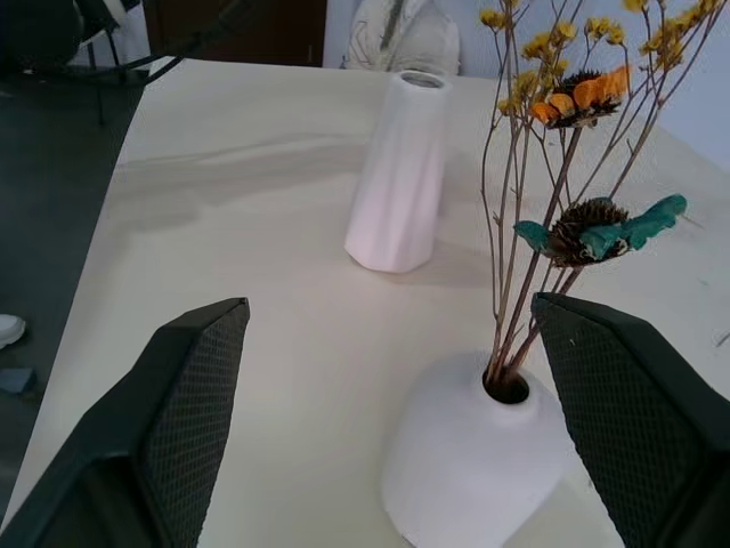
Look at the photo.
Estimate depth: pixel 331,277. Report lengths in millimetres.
367 millimetres
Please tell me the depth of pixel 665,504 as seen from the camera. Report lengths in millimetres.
62 millimetres
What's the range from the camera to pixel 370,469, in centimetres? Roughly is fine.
25 centimetres
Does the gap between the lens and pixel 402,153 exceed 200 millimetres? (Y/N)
Y
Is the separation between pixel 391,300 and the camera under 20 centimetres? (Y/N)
N
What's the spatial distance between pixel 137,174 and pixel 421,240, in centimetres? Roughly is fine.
29 centimetres
